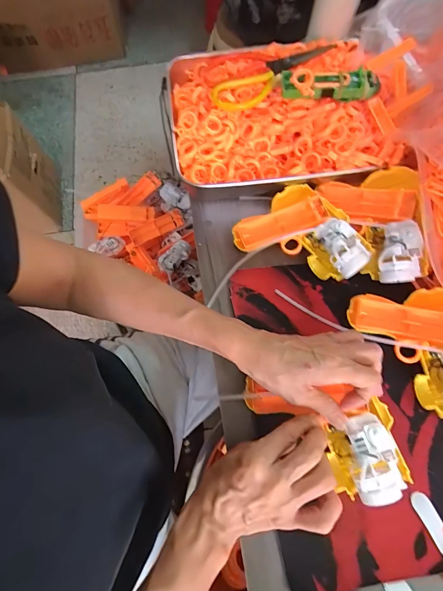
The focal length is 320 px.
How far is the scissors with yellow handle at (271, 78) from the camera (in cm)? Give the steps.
Endpoints: (212, 101), (336, 45)
Actual size ≈ 18.0 cm
Size in pixels = √((336 − 212)² + (101 − 45)²) = 136 px
Distance = focal length × actual size / size in pixels = 320 × 18.0 / 136 = 42.4 cm
